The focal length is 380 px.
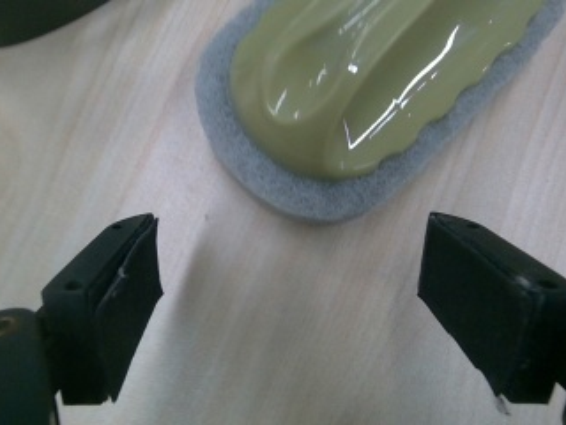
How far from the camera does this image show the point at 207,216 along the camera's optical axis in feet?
0.449

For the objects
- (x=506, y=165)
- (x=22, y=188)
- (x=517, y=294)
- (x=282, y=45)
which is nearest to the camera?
(x=517, y=294)

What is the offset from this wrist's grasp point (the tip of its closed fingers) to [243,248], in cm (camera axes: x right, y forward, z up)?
(-1.6, 2.4, -0.7)

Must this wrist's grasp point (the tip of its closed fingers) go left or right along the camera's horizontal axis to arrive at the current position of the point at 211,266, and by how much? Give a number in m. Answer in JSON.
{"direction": "left", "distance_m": 0.027}

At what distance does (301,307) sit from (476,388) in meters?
0.067

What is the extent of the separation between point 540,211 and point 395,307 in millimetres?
67

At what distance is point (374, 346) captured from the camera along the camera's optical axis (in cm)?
13.7

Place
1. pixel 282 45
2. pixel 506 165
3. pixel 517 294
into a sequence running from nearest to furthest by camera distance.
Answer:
pixel 517 294
pixel 282 45
pixel 506 165

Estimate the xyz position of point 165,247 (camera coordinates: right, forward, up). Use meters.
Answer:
(-0.042, 0.134, -0.012)

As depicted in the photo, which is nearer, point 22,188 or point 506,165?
point 22,188

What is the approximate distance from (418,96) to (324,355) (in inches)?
3.54

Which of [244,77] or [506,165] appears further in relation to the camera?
[506,165]

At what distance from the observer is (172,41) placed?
145mm

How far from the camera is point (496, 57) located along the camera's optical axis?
12.8 cm

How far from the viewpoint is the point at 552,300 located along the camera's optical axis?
6.8cm

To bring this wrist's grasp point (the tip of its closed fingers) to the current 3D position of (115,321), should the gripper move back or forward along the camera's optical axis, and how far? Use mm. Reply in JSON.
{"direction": "back", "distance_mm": 43}

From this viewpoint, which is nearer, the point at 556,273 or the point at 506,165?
the point at 556,273

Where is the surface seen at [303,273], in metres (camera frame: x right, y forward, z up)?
(0.007, 0.138, -0.022)

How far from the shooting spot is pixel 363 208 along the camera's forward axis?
12.2cm

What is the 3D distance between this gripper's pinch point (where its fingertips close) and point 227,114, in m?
0.043

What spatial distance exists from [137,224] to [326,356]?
3.26 inches

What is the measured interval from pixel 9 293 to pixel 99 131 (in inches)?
2.58

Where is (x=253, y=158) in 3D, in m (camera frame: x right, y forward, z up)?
(-0.009, 0.119, 0.017)

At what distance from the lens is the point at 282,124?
10.7 centimetres

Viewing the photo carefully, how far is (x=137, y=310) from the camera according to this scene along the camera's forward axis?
8.1 cm

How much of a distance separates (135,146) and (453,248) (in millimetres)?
110

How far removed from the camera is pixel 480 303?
0.081m
